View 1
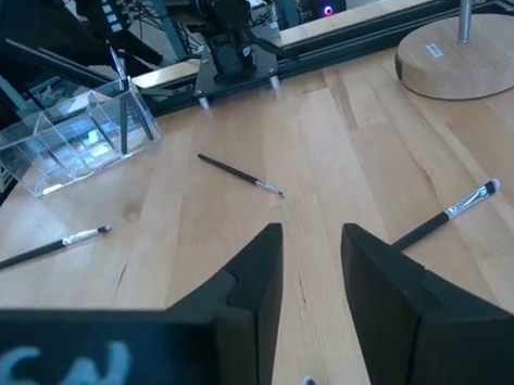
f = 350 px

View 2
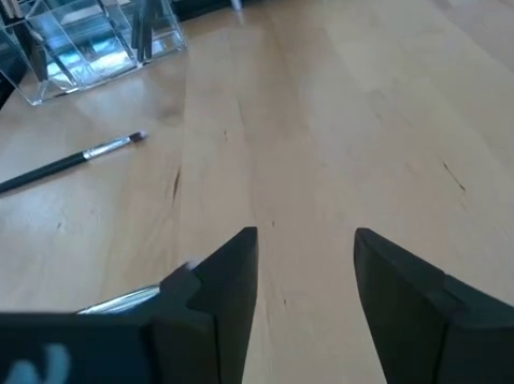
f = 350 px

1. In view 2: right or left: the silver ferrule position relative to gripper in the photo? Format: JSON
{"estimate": "left"}
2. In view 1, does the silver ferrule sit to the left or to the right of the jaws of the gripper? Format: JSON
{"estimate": "right"}
